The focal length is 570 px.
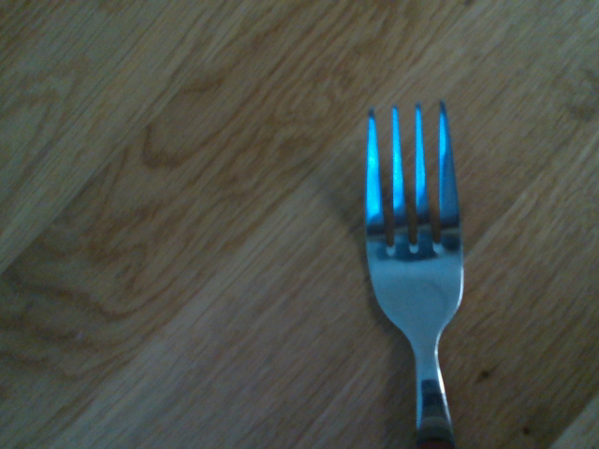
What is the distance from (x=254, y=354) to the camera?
0.542 feet

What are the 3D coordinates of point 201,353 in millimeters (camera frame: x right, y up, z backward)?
(-29, -39, -167)

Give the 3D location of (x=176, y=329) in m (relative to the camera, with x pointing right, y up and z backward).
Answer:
(-0.037, -0.033, -0.169)

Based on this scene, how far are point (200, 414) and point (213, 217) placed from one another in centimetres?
5.8

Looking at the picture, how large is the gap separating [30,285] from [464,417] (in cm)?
13.5

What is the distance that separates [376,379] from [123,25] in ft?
0.461

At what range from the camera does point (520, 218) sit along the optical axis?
163 millimetres

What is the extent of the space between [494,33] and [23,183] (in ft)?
0.512

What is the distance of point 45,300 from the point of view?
17.7cm

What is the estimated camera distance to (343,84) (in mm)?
178

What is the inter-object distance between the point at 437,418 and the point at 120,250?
0.344 ft

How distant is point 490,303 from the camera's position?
16.0 centimetres

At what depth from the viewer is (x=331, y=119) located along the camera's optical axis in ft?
0.579

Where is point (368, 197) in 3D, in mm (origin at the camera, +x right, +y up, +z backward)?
(20, 6, -168)

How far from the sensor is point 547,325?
15.7 cm

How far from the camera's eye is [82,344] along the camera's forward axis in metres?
0.172

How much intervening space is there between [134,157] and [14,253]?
48mm

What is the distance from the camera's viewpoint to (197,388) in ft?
0.542
